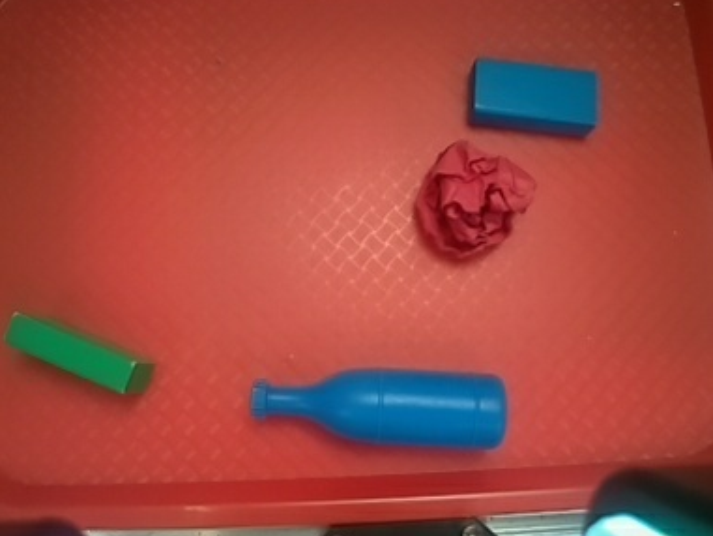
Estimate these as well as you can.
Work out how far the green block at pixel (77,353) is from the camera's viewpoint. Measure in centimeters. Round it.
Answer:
28 centimeters
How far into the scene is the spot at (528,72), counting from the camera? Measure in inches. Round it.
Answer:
12 inches
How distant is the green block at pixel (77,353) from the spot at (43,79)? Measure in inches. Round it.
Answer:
6 inches
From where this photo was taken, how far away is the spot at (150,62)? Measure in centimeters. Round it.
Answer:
32 centimeters
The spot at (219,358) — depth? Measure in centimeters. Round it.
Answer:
30 centimeters
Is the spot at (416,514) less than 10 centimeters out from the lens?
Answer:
no
